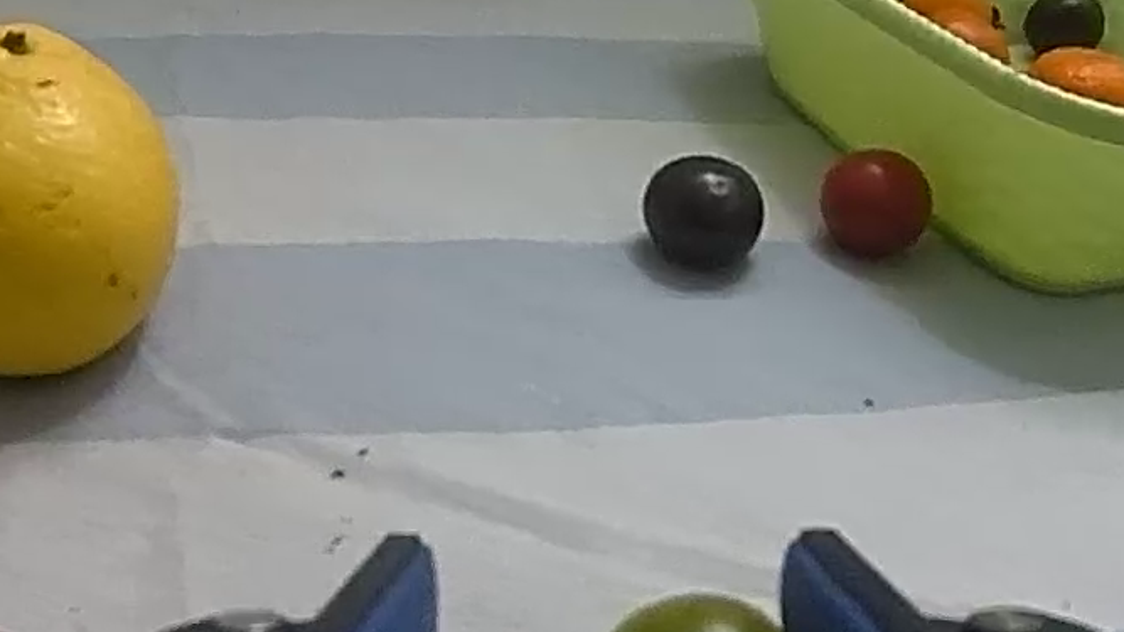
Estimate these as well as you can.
Would a sleeve tailored to the dark fruit near column 703, row 213 be too loose on the large yellow citrus near column 10, row 201?
A) yes
B) no
B) no
If the arm carries something sideways from the large yellow citrus near column 10, row 201 to the dark fruit near column 703, row 213, which direction does it move across the picture, right or left?
A) right
B) left
A) right
If a detector's box slid from the large yellow citrus near column 10, row 201 onto the small red tomato near column 872, row 201 by mistake, did it slide left or right?
A) left
B) right
B) right
Suppose the dark fruit near column 703, row 213 and the small red tomato near column 872, row 201 swapped positions. From the camera's view, which side of the dark fruit near column 703, row 213 would the small red tomato near column 872, row 201 sit on, left or right?
A) left
B) right
A) left
Lit by the same flash from equal distance, which of the dark fruit near column 703, row 213 or the large yellow citrus near column 10, row 201 would block less of the light?
A) the dark fruit
B) the large yellow citrus
A) the dark fruit
